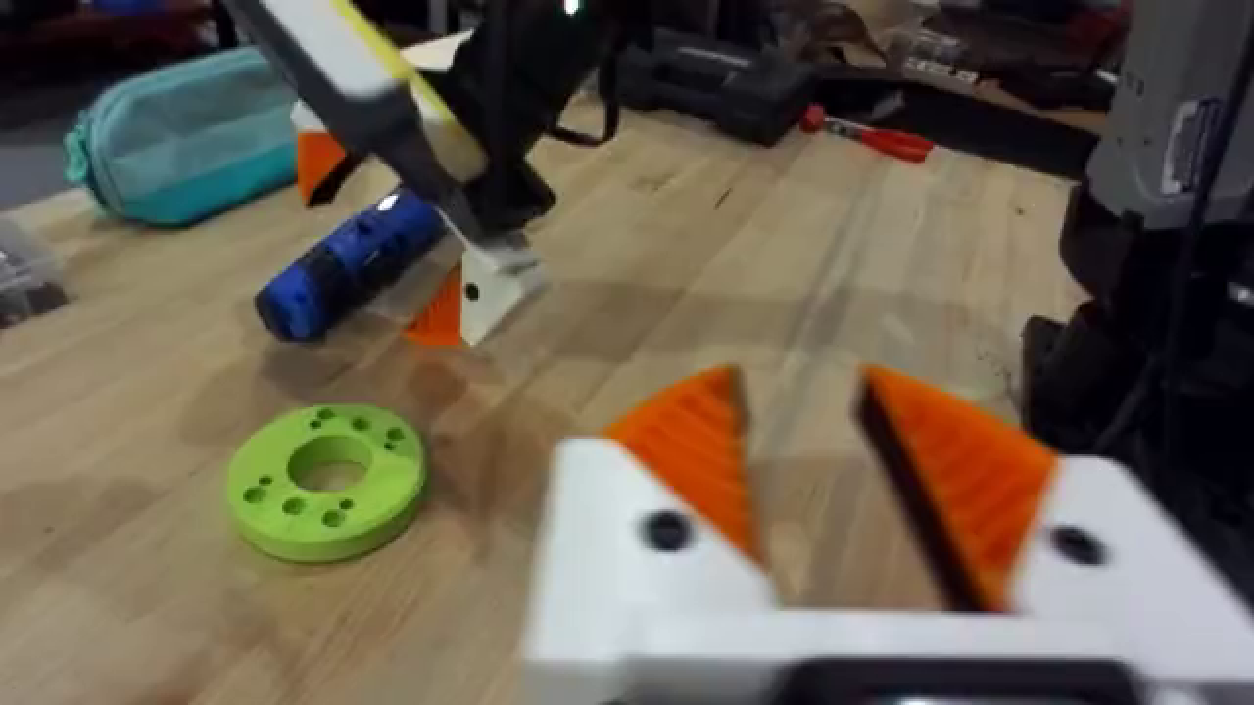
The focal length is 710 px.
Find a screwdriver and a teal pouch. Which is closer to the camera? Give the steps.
Screwdriver: at (355, 265), depth: about 46.1 cm
Teal pouch: at (179, 134), depth: about 52.4 cm
Compare the depths: 46.1 < 52.4
Closer: screwdriver
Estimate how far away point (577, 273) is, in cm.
55.0
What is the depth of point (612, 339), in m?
0.485
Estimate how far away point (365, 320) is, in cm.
46.9
